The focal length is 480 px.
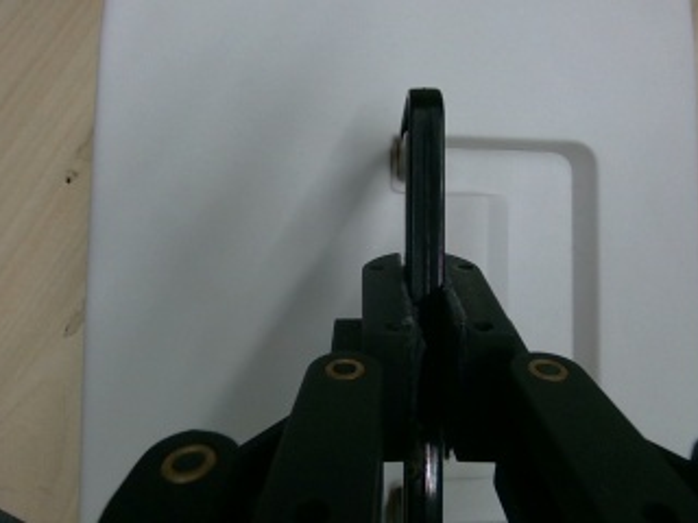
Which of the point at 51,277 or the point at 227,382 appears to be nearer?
the point at 227,382

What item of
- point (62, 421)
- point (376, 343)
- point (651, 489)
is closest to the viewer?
point (651, 489)

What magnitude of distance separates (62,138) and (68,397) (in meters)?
0.106

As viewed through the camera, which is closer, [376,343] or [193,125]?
[376,343]

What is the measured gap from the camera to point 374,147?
133 millimetres

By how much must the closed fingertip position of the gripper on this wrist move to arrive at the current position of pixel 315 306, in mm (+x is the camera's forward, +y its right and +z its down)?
(17, -25, 5)

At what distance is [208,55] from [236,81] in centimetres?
1.1

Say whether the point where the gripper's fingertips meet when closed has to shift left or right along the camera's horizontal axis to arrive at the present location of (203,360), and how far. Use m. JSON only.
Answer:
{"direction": "left", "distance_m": 0.054}

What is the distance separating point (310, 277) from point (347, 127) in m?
0.044

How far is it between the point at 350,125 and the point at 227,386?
0.258 feet

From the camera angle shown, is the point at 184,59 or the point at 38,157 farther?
the point at 38,157

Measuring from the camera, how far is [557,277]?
0.137 meters

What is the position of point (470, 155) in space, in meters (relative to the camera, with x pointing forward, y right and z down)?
(0.137, 0.035, -0.031)

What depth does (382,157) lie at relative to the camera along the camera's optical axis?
13.3 centimetres

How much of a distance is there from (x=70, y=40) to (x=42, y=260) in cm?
9.6

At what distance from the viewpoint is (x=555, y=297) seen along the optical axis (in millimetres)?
137

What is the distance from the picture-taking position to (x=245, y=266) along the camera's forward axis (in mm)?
129

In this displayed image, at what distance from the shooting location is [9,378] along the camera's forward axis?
190mm

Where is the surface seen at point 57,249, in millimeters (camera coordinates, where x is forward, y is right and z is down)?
(197, -117, -5)

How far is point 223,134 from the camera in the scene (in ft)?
0.433

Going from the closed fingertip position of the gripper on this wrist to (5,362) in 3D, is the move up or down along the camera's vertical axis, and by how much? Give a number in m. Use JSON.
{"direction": "down", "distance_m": 0.032}

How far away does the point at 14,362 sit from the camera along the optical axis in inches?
7.49

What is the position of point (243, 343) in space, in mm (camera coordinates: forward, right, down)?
(128, -28, 22)

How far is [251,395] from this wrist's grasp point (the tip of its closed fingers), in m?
0.052

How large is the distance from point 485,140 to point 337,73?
0.047m

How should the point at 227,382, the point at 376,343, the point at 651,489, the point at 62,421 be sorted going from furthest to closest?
the point at 62,421, the point at 227,382, the point at 376,343, the point at 651,489

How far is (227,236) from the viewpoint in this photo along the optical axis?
129 millimetres
